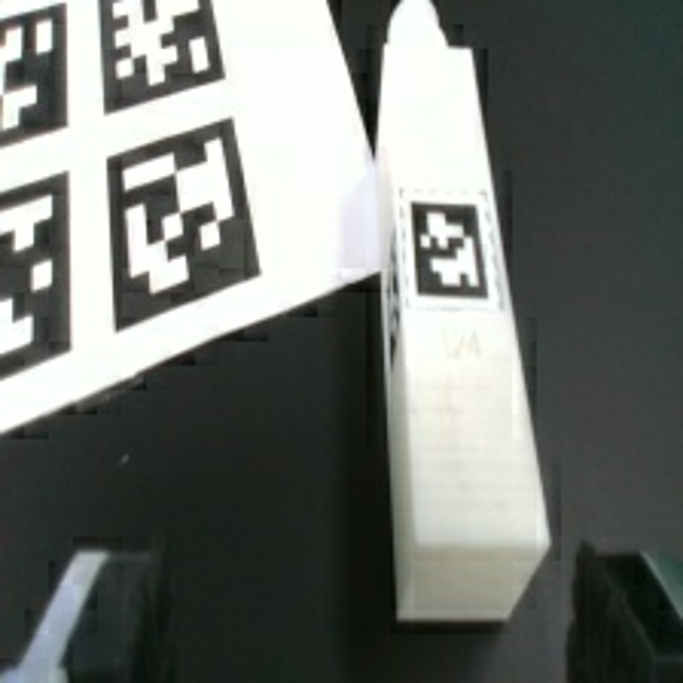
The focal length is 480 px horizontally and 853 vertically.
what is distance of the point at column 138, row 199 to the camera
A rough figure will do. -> 18 cm
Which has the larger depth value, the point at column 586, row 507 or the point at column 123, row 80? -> the point at column 123, row 80
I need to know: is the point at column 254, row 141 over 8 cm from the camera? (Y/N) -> Y
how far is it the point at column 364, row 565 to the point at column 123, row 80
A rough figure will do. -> 15 cm
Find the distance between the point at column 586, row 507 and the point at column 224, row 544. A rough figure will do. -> 11 cm
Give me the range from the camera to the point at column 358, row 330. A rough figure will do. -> 16 cm
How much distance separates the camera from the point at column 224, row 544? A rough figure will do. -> 14 cm
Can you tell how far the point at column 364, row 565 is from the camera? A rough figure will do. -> 13 cm
